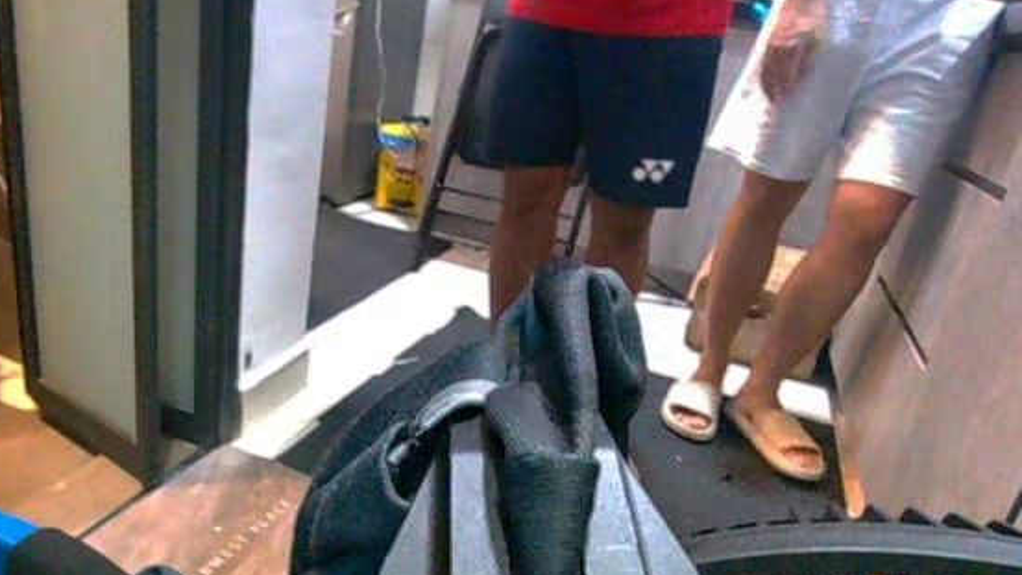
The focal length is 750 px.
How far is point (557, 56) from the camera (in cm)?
108.7
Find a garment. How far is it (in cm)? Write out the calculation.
Pixel: (634, 152)
Edge pixels: (595, 190), (609, 37)
Apparent size = √((609 - 595)² + (190 - 37)²) = 154 px
Physical size ≈ 21.9 cm
Distance from the camera = focal length × physical size / apparent size = 750 × 21.9 / 154 = 106.7 cm
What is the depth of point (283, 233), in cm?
115.8
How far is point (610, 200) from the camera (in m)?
1.12
